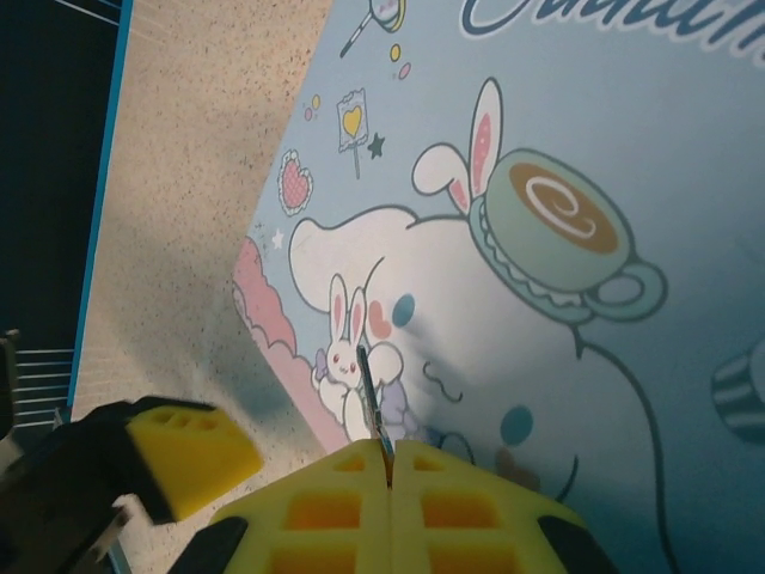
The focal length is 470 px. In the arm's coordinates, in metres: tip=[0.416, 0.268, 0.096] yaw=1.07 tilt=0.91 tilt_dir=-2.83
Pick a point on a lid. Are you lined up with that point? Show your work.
Lid: pixel (538, 179)
Where the gripper would land if it went straight down: (415, 459)
Offset right in the image ≈ 0.031 m
Offset up in the image ≈ 0.052 m
Image right, in the arm's axes = (cos(yaw), sin(yaw)) = (cos(1.07), sin(1.07)) = (0.480, 0.877)
Image up, in the arm's axes = (-sin(yaw), cos(yaw)) = (-0.877, 0.480)
Move = offset right × image right + offset up × image up = 0.031 × (0.480, 0.877) + 0.052 × (-0.877, 0.480) = (-0.031, 0.052) m
Goal = tip + move = (0.416, 0.268) + (-0.031, 0.052) = (0.385, 0.320) m
Distance to move = √((-0.031)² + 0.052²) = 0.061 m
Lined up (within 0.02 m)? 0.061 ≥ 0.02, so no
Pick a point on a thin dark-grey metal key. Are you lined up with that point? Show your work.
Thin dark-grey metal key: pixel (368, 394)
Where the gripper would land if it went straight down: (415, 459)
Offset right in the image ≈ -0.008 m
Offset up in the image ≈ 0.013 m
Image right, in the arm's axes = (cos(yaw), sin(yaw)) = (cos(1.07), sin(1.07)) = (0.480, 0.877)
Image up, in the arm's axes = (-sin(yaw), cos(yaw)) = (-0.877, 0.480)
Move = offset right × image right + offset up × image up = -0.008 × (0.480, 0.877) + 0.013 × (-0.877, 0.480) = (-0.015, -0.001) m
Goal = tip + move = (0.416, 0.268) + (-0.015, -0.001) = (0.401, 0.267) m
Distance to move = √((-0.015)² + (-0.001)²) = 0.015 m
Lined up (within 0.02 m)? 0.015 < 0.02, so yes
